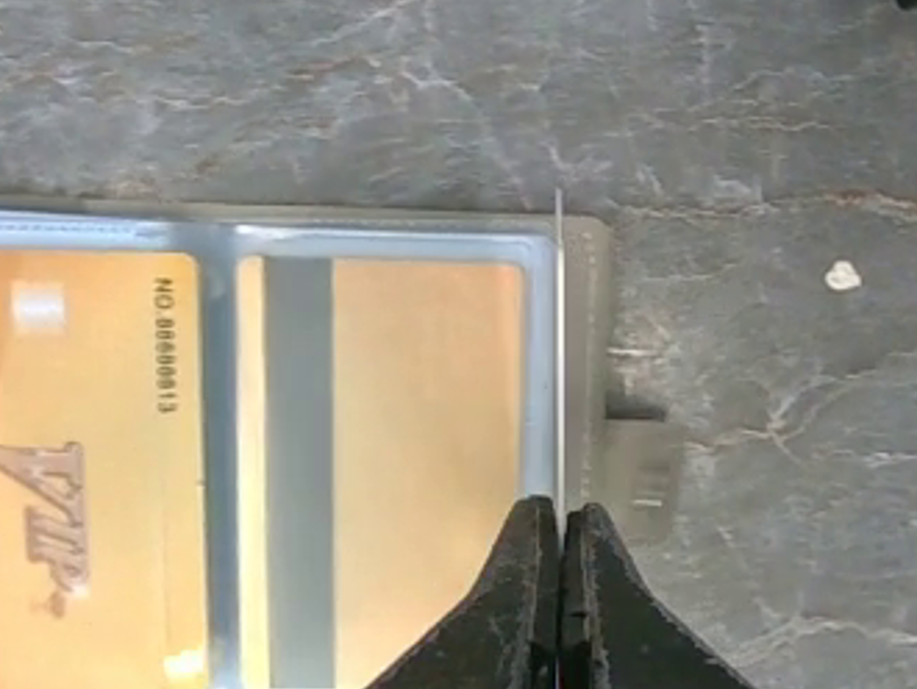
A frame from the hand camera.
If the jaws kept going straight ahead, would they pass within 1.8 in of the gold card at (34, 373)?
No

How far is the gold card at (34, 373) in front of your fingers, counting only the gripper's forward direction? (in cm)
4.8 cm

